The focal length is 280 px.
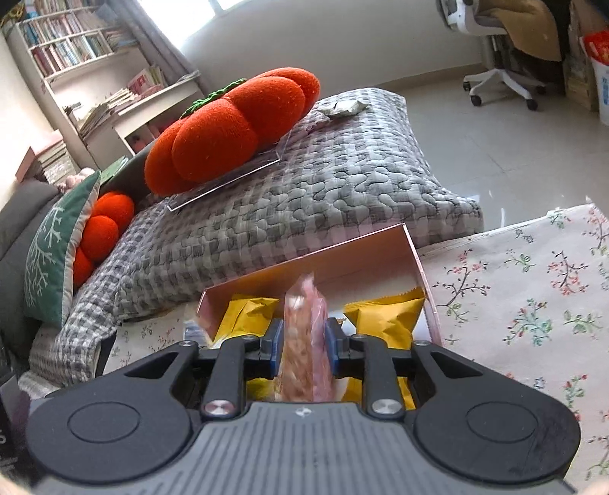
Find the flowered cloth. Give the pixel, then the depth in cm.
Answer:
[533, 289], 19.4 cm

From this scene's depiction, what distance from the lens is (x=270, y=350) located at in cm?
9.7

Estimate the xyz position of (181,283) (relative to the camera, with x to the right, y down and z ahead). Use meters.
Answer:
(-0.178, 0.036, 0.392)

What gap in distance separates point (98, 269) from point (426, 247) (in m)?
0.696

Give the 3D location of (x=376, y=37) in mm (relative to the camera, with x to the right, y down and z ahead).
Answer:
(502, -1504, 1434)

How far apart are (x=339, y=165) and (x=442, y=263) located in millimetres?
173

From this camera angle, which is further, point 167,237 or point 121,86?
point 121,86

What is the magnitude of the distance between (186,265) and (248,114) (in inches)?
9.32

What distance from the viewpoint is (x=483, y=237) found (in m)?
0.258

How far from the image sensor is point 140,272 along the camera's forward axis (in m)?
0.420

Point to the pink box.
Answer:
(316, 259)

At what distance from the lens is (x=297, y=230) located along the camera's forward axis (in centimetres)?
32.2

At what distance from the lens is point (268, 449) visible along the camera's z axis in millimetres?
45

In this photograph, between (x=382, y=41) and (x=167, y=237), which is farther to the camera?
(x=382, y=41)

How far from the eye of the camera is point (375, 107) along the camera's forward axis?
497 millimetres

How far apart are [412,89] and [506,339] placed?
2020mm

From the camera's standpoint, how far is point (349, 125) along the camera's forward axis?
445mm

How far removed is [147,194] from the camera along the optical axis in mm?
717

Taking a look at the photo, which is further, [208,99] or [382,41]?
[382,41]
